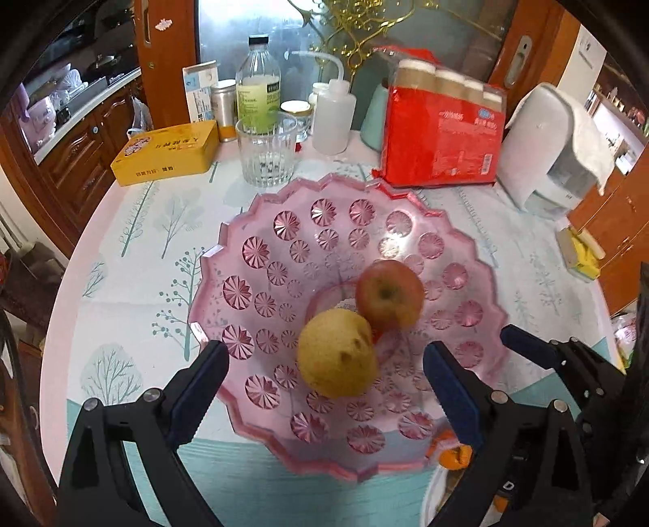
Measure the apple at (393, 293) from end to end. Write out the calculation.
True size ≈ 6.2 cm
Opposite edges: (355, 299), (424, 290)
Size in the image = √((424 − 355)² + (299 − 290)²) = 70 px
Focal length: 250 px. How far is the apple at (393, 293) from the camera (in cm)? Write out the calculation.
Depth = focal length × true size / size in the image = 250 × 6.2 / 70 = 22.1 cm
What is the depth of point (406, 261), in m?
0.265
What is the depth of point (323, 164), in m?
0.373
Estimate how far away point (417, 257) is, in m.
0.261
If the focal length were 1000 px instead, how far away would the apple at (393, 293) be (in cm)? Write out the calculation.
Depth = focal length × true size / size in the image = 1000 × 6.2 / 70 = 88.6 cm
